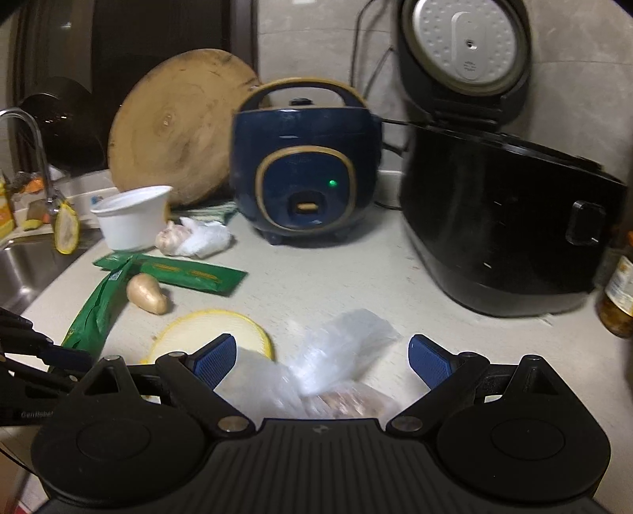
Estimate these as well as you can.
Need depth of point (371, 56) from the camera. Give it in m. Answer in JSON.
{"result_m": 0.439}

Point (348, 270) nearer to the lens than point (434, 321)? Answer in JSON.
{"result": false}

Point (434, 321) is how far from point (199, 244) in m? Answer in JSON.
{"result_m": 0.301}

If you measured straight from point (76, 346) to point (371, 56) with a ruler, what would you get in m? Answer in JSON.
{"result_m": 0.613}

What depth does the camera see point (76, 346) at in m? Answer in JSON.
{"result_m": 0.205}

In the actual world, point (167, 220) is how far from point (277, 141) in m? Answer in JSON.
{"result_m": 0.237}

Need to know how much deeper point (167, 220) is than point (277, 141). Give it in m. Answer in JSON.
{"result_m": 0.114}

